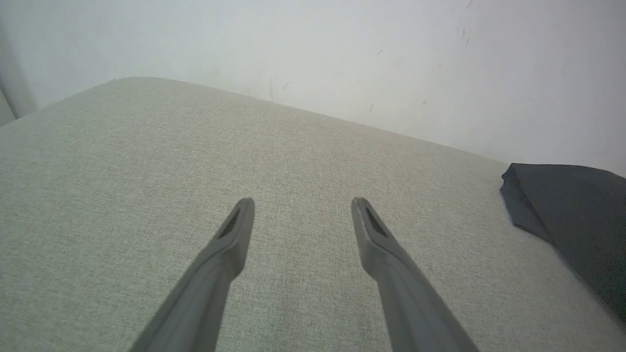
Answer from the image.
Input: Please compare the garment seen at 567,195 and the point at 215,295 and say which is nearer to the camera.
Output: That's the point at 215,295.
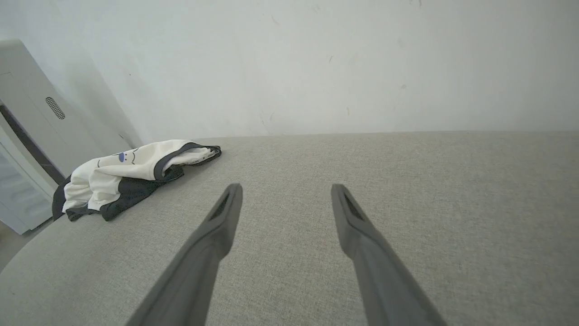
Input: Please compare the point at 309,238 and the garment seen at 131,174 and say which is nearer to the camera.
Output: That's the point at 309,238.
